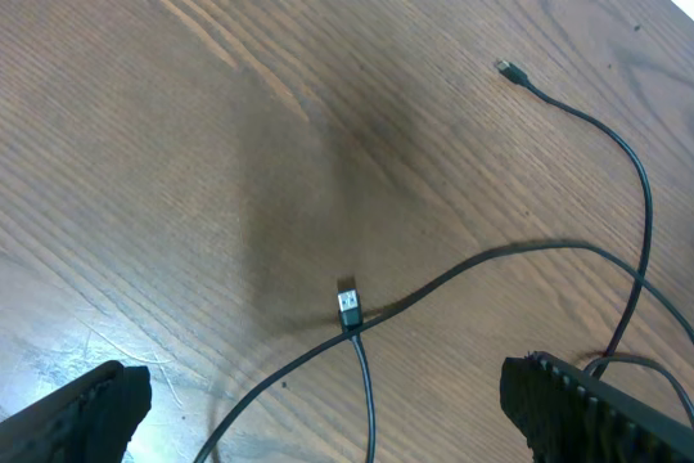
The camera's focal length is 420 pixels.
Lining up the fingers on the small plug at (508, 68) means moving them 15 cm to the right and 4 cm up.
For the fingertips to be even with the flat USB plug at (348, 306), the arm must advance 16 cm.
Along the tool axis, the small plug at (508, 68) sits beyond the tool tip by 31 cm.
